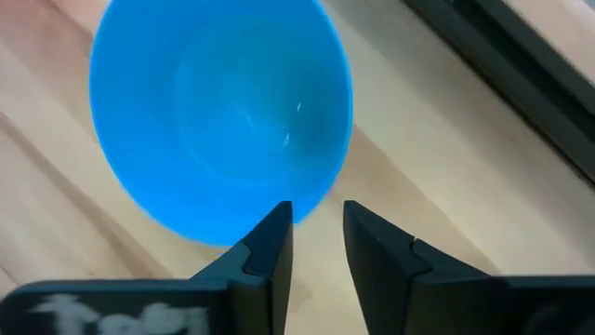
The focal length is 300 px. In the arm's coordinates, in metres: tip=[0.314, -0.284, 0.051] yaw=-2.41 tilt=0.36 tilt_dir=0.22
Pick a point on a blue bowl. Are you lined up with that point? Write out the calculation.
Blue bowl: at (221, 82)
Going straight down, the gripper lands at: (348, 183)
Offset right in the picture ≈ -0.069 m
Offset up in the picture ≈ 0.053 m
Picture right, in the arm's axes = (cos(yaw), sin(yaw)) = (cos(-2.41), sin(-2.41)) = (-0.744, -0.668)
Picture up, in the arm's axes = (-sin(yaw), cos(yaw)) = (0.668, -0.744)
Move = offset right × picture right + offset up × picture up = -0.069 × (-0.744, -0.668) + 0.053 × (0.668, -0.744) = (0.087, 0.007) m
New position = tip + move = (0.314, -0.284) + (0.087, 0.007) = (0.401, -0.277) m
Distance to move = √(0.087² + 0.007²) = 0.087 m
Lined up (within 0.02 m)? 0.087 ≥ 0.02, so no
